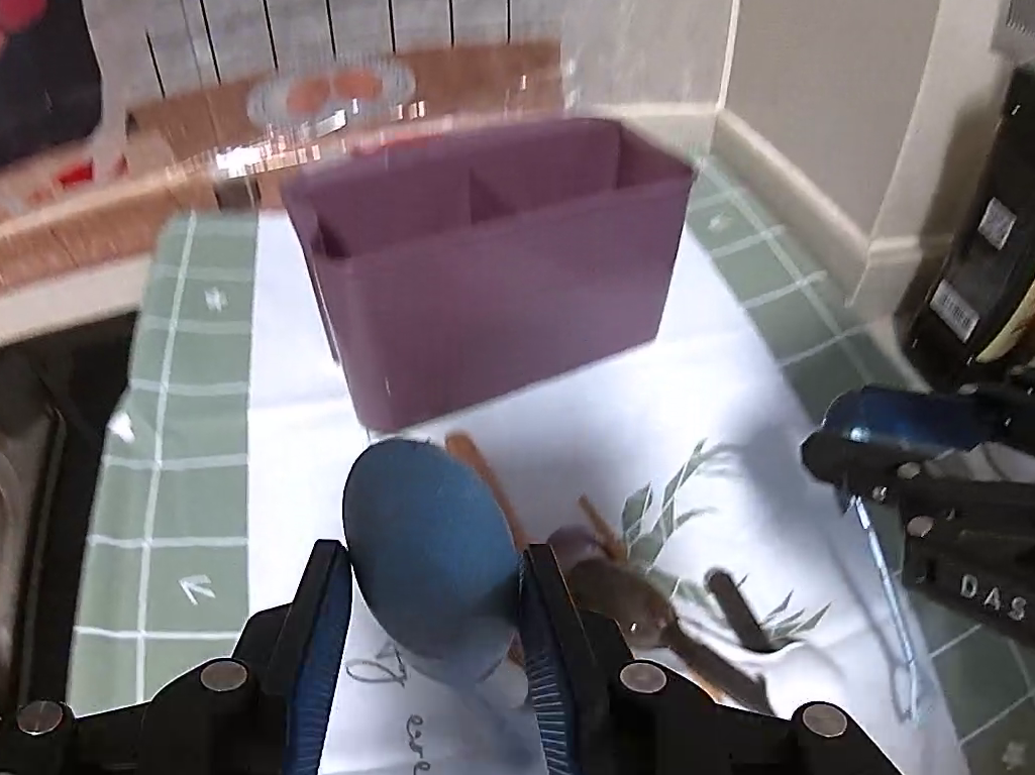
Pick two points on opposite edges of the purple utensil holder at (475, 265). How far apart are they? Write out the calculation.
True span ≈ 13.5 cm
Edge pixels: (470, 131), (549, 378)
Span in the image = sqrt((549 - 470)^2 + (378 - 131)^2) = 259 px
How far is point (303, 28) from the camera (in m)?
0.351
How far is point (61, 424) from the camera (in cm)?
32.0
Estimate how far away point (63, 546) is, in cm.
27.0
